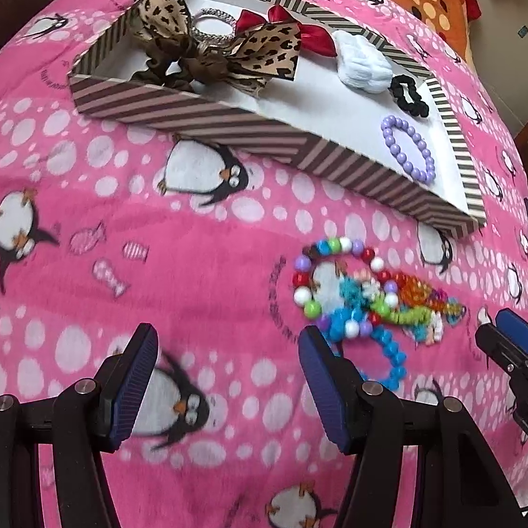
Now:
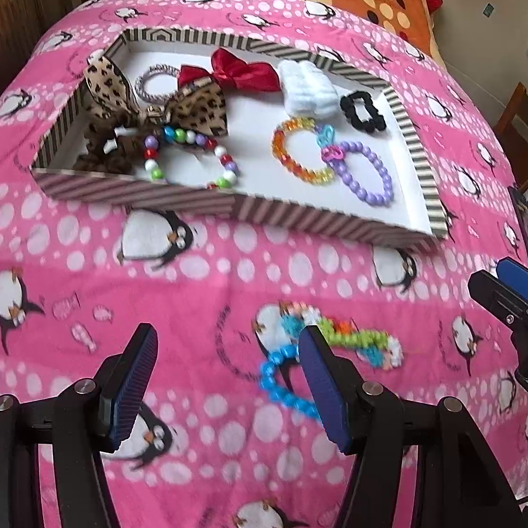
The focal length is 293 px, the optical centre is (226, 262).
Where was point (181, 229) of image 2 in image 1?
[235, 168]
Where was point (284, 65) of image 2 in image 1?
[340, 34]
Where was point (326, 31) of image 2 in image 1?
[373, 16]
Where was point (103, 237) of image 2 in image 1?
[143, 164]
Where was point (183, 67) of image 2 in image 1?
[244, 12]
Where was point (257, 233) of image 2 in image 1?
[315, 186]
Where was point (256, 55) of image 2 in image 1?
[311, 20]
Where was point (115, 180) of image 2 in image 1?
[173, 97]
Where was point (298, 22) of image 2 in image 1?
[347, 1]
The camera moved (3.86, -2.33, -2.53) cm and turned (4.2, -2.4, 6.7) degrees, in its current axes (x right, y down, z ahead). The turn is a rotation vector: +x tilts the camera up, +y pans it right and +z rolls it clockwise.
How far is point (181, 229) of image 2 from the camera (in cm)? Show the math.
Match in image 1: (235, 168)
Lens distortion: small
Corrected for the turn = (235, 168) rotated by (-4.2, 2.4, -6.7) degrees = (237, 190)
Shift in x = 237 - 181 = 56 px
Pixels from centre = 237 - 226 = 11 px
Depth = (focal length · move right - pixels from centre · move ahead) / shift = (293 · 3.86 - 11 · (-2.53)) / 56 = (1130.98 - (-27.83)) / 56 = 1158.81 / 56 = 20.7 cm
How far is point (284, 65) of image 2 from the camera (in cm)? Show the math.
Match in image 1: (340, 34)
Lens distortion: too large to triangulate
Depth ≈ 25.5 cm
